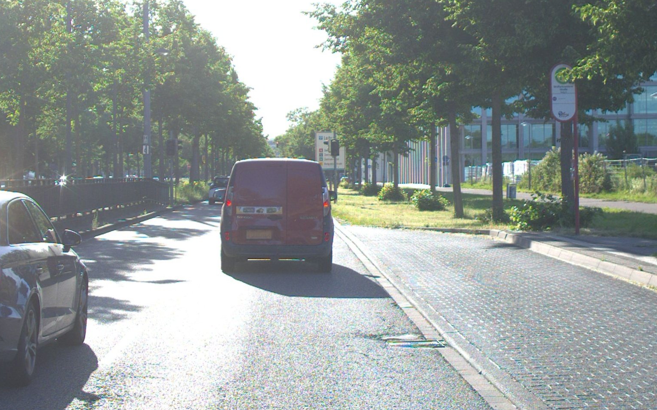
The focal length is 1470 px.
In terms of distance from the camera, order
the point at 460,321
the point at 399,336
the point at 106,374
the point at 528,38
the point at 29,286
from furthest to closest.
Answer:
the point at 528,38, the point at 460,321, the point at 399,336, the point at 106,374, the point at 29,286

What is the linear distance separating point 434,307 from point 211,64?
55267 millimetres

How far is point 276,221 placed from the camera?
865 inches

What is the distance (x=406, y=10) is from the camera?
40384 millimetres

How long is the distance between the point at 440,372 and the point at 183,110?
6237cm

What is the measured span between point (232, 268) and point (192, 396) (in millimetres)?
12736

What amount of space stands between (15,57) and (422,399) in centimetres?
2172

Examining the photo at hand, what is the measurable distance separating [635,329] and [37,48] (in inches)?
757

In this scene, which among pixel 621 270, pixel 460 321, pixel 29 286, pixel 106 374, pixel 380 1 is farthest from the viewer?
pixel 380 1

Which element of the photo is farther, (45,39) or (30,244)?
(45,39)

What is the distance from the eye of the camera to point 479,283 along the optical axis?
19953 mm

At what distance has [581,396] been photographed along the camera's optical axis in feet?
32.9

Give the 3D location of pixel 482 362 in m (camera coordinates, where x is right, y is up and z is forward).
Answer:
(1.27, -1.29, 12.17)

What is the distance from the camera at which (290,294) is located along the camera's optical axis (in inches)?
737

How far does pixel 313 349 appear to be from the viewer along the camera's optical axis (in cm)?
1316

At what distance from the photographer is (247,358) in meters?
12.5

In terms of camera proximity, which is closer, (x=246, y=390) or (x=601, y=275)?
(x=246, y=390)

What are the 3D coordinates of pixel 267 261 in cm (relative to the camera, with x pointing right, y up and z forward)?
(-94, -86, 2284)

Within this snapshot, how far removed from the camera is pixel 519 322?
1505 centimetres

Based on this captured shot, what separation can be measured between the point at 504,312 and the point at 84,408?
24.5 feet

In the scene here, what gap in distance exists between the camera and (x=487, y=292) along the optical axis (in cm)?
1856

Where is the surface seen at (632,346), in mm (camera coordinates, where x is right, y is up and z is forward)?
(2635, -1217, 12840)

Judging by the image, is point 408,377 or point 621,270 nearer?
point 408,377
